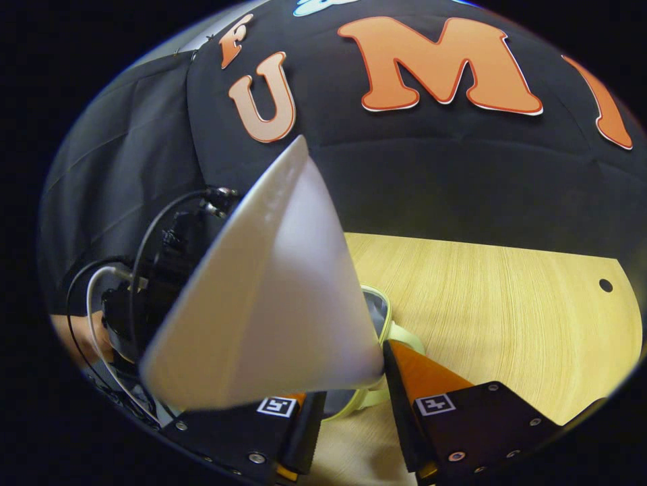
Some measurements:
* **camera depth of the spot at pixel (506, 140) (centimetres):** 27.6
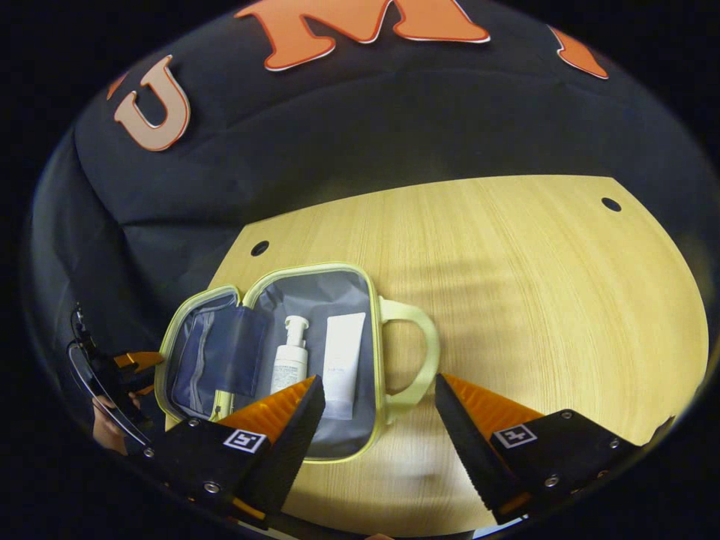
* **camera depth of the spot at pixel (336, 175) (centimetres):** 51.5
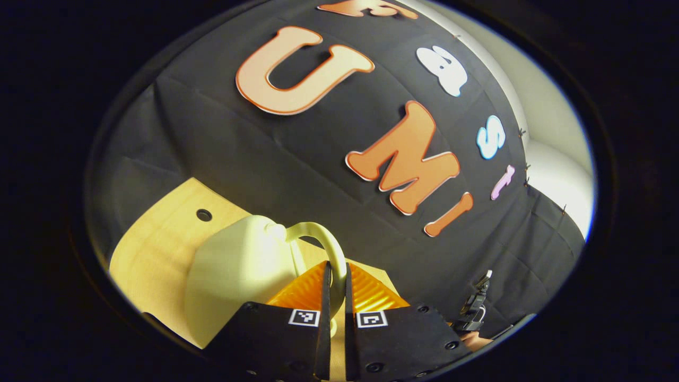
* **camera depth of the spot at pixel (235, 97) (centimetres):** 32.2
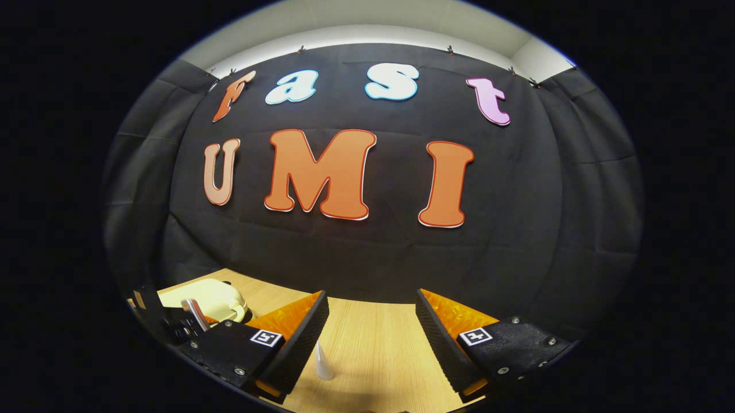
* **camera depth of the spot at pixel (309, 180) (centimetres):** 52.4
